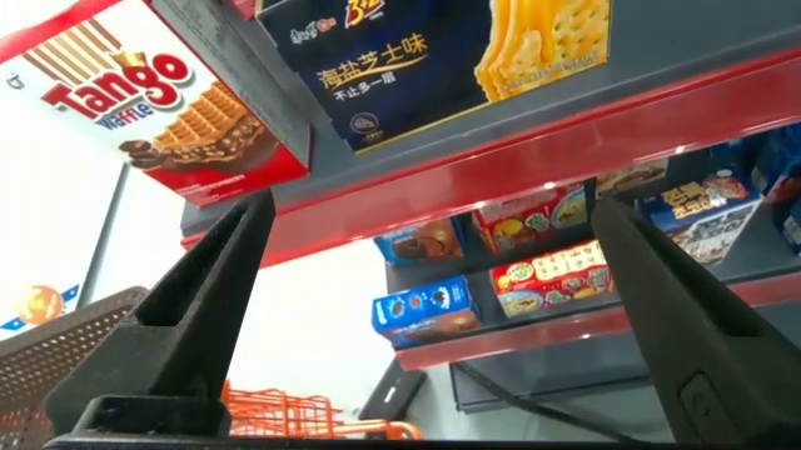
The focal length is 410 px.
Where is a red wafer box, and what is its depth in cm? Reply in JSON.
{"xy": [140, 69], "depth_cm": 19.5}
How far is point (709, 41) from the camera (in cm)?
20.4
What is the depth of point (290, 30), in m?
0.19
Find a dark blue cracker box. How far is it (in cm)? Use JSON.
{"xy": [427, 313], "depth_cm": 52.1}
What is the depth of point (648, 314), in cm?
9.8
